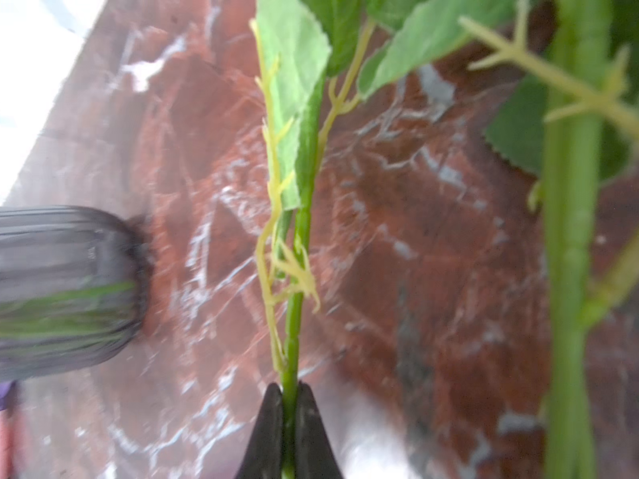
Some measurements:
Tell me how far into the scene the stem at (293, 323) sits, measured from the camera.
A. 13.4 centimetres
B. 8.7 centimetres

B

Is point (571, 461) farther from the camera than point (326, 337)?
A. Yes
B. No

B

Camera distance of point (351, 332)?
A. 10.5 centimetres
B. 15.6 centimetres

A

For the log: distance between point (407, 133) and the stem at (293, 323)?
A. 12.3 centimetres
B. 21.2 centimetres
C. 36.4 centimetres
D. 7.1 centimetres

D

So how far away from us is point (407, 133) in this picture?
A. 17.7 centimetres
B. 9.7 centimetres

B

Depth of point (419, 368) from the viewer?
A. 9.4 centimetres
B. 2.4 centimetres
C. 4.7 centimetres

A

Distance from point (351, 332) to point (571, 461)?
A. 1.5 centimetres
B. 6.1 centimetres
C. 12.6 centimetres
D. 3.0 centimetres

B

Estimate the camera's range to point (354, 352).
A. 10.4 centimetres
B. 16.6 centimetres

A

